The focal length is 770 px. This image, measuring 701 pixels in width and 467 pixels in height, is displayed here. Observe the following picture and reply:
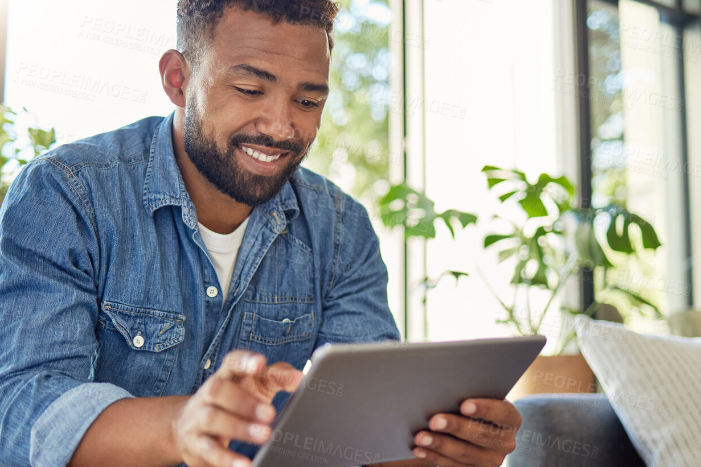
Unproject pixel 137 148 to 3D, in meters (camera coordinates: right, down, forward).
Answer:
(-0.35, -0.14, 1.27)

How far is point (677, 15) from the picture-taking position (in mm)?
3109

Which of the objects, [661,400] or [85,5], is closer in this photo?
[661,400]

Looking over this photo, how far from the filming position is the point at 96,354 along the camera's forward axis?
1.11 metres

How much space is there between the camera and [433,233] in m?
2.64

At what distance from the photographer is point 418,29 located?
374 cm

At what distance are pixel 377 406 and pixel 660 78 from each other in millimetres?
2689

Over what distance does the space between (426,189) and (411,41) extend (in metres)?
0.72

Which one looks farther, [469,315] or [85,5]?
[469,315]

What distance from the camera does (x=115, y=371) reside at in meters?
1.11

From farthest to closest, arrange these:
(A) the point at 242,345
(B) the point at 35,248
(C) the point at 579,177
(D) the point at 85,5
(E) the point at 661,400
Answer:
1. (C) the point at 579,177
2. (D) the point at 85,5
3. (E) the point at 661,400
4. (A) the point at 242,345
5. (B) the point at 35,248

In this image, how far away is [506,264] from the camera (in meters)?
3.45

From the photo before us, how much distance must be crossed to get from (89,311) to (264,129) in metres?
0.43

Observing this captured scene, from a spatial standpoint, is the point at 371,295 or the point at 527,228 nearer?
the point at 371,295

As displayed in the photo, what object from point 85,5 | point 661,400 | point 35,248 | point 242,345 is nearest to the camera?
point 35,248

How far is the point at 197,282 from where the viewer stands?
47.3 inches

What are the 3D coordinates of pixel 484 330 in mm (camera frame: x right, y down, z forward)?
(598, 435, 3467)

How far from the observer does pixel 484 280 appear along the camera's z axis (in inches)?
116

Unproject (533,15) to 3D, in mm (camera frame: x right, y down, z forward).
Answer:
(808, -965, 3518)

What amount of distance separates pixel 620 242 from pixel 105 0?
199 centimetres

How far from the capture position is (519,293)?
3.53 metres

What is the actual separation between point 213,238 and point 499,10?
8.74 ft

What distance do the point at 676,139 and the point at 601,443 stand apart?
1.78 meters
